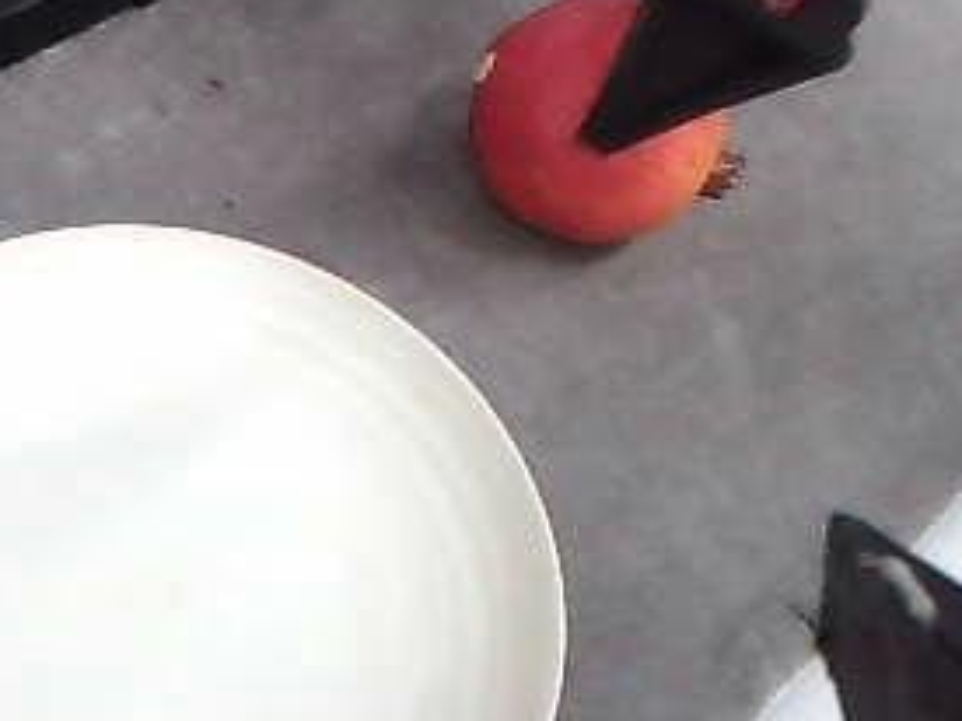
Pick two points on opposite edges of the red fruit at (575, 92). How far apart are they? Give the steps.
True size ≈ 7.8 cm
Edge pixels: (535, 11), (645, 230)
Size in the image = √((645 − 535)² + (230 − 11)²) = 245 px
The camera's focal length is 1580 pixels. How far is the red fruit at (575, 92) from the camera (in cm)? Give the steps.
Depth = focal length × true size ÷ size in the image = 1580 × 7.8 ÷ 245 = 50.3 cm
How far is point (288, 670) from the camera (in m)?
0.40
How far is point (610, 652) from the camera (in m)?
0.43
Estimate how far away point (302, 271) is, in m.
0.47
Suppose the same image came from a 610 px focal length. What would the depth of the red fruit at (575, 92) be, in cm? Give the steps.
Depth = focal length × true size ÷ size in the image = 610 × 7.8 ÷ 245 = 19.4 cm
